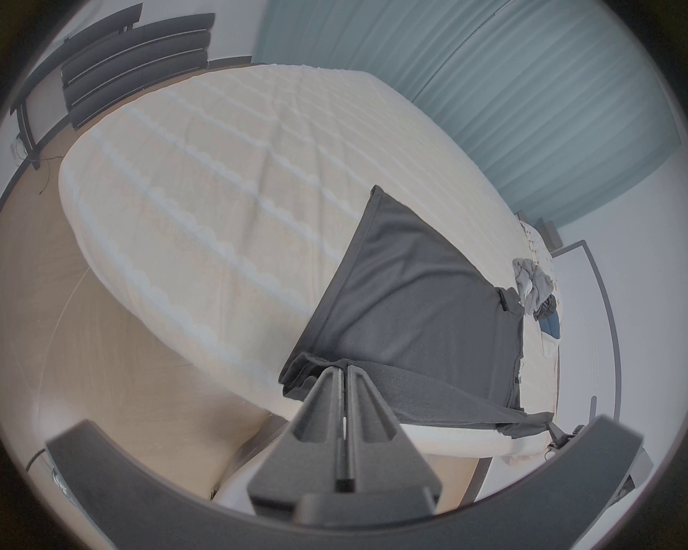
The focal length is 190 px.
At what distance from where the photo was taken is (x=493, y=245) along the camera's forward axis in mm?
504

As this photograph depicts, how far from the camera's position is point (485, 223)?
532 millimetres

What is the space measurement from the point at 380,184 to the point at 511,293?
46.6 centimetres

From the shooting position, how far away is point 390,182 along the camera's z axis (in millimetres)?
328

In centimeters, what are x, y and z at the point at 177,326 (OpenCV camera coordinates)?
(-15.0, 4.6, 13.1)

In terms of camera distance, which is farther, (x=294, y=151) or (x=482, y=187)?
(x=482, y=187)

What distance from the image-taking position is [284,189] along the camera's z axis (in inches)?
8.57

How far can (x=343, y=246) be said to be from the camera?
0.231m

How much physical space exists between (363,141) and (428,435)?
1.774 ft

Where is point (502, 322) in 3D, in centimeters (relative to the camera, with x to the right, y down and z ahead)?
(37.7, 11.1, 35.0)

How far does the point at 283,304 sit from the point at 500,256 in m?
0.679

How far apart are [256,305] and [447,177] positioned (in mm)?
624

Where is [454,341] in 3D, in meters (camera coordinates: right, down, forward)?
(0.175, 0.104, 0.256)

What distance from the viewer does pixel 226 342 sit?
144 mm

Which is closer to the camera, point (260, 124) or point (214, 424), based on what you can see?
point (260, 124)

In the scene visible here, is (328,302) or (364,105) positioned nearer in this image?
(328,302)

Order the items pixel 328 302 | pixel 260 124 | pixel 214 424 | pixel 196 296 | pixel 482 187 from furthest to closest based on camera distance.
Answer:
pixel 482 187 → pixel 214 424 → pixel 260 124 → pixel 328 302 → pixel 196 296

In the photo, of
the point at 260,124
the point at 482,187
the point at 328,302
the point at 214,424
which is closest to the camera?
the point at 328,302

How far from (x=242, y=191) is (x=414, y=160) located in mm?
439

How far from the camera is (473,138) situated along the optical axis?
104.6 cm

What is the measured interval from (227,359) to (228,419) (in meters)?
0.496

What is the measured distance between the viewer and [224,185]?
0.181 meters

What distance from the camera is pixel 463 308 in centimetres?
29.6
